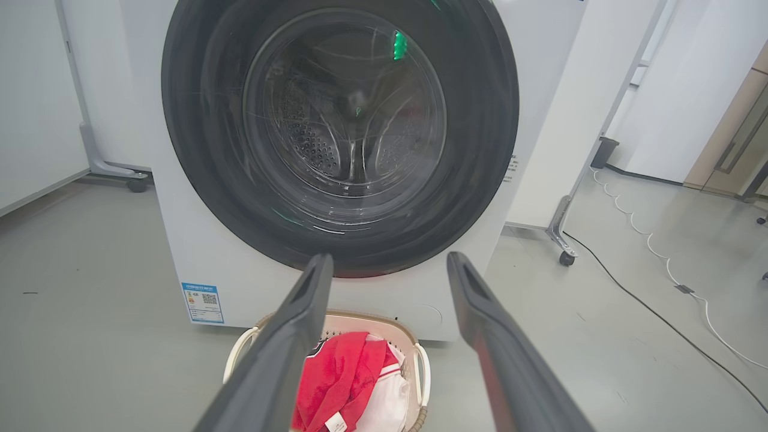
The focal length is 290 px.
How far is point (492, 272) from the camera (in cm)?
94.5
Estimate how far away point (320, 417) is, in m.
0.41
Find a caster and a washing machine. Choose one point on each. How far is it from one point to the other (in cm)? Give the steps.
Caster: pixel (566, 260), depth: about 105.2 cm
Washing machine: pixel (294, 170), depth: about 46.7 cm
Difference across the image: about 83.6 cm
Depth difference = 105.2 - 46.7 = 58.5 cm
Distance = sqrt(difference across the image^2 + depth difference^2) = sqrt(83.6^2 + 58.5^2) = 102.0 cm
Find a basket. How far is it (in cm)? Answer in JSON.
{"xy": [342, 321], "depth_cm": 51.9}
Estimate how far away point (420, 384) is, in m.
0.44
